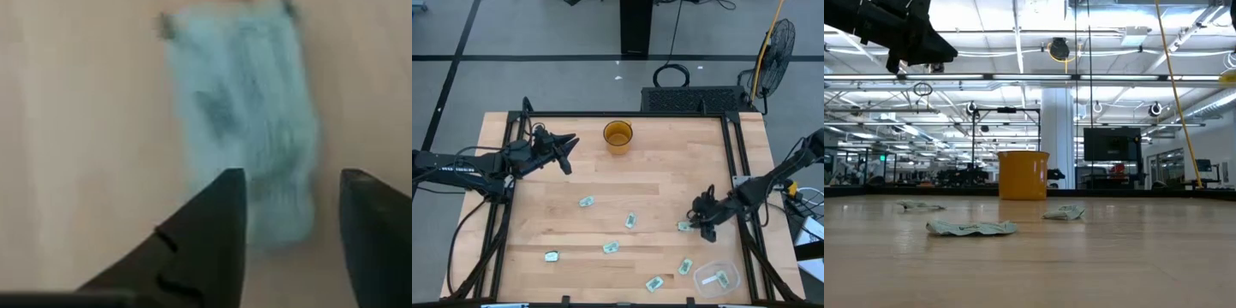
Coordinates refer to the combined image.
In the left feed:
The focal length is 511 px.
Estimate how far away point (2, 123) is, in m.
0.15
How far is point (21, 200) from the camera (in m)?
0.14
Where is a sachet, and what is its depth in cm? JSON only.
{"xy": [242, 115], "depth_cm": 12.0}
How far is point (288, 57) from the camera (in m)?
0.12
